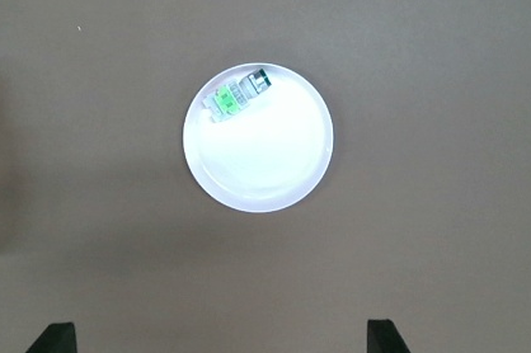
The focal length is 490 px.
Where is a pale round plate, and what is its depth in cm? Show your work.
Location: (261, 159)
Edges: (183, 137), (332, 137)
Size in the image = 332 - 183 = 149 px
Actual size ~ 18.3 cm
Distance = focal length * actual size / size in the image = 490 * 18.3 / 149 = 60.2 cm
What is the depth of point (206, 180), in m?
0.616
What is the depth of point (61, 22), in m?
0.608
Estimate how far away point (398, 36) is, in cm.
60.0
